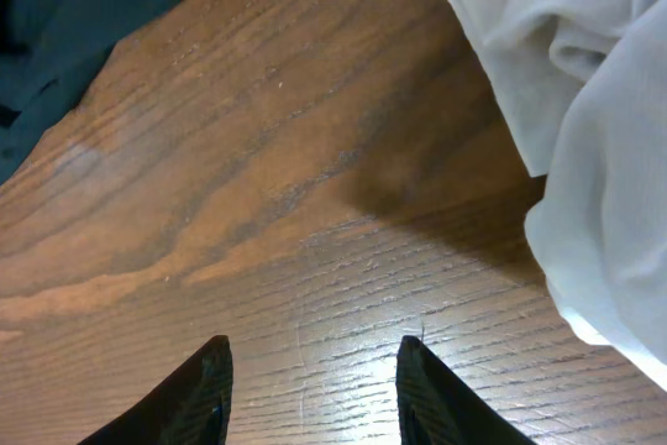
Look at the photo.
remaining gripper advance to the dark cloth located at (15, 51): 149 mm
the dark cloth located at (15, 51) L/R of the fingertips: left
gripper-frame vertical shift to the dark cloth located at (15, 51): up by 66 mm
